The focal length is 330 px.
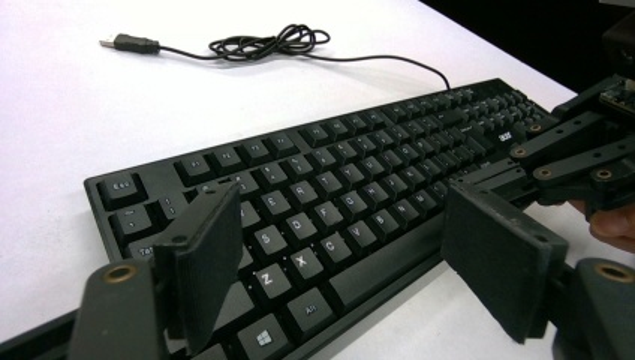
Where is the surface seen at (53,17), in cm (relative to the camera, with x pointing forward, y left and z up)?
(28.7, 23.5, 14.5)

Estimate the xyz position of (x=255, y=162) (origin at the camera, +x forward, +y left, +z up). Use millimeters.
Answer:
(197, 38, 11)

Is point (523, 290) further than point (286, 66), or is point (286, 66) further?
point (286, 66)

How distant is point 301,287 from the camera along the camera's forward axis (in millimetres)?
155

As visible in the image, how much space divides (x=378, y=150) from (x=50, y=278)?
0.20 m

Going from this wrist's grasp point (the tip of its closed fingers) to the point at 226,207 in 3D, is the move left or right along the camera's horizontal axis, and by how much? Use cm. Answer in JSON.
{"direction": "left", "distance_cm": 3.5}

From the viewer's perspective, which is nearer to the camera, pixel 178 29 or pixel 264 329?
pixel 264 329

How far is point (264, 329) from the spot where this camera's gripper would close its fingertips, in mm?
67

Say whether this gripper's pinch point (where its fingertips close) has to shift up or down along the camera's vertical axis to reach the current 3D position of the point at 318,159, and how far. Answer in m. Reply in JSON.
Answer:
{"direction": "up", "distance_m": 0.021}

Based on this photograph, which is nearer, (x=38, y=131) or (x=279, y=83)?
(x=38, y=131)

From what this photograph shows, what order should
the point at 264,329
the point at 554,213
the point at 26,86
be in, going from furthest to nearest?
1. the point at 554,213
2. the point at 26,86
3. the point at 264,329

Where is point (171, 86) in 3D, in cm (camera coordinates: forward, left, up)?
(26.0, 11.8, 7.6)

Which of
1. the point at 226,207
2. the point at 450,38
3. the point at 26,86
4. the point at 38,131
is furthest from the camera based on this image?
the point at 450,38

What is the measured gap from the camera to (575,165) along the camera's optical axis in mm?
158

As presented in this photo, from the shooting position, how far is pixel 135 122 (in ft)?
0.74

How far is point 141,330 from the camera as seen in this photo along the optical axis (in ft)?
0.17

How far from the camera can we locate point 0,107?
205 millimetres

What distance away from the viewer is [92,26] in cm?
29.3

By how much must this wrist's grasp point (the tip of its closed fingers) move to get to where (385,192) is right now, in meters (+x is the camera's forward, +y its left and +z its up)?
(0.099, -0.035, -0.001)

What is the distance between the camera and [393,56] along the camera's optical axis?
345 millimetres

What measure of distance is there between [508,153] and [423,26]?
12.73 inches

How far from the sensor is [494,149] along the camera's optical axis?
0.908 ft

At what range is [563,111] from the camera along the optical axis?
18.3 cm

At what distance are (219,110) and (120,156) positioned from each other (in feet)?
0.27

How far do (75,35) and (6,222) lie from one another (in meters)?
0.20

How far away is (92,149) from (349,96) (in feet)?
0.71

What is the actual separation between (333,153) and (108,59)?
204 mm
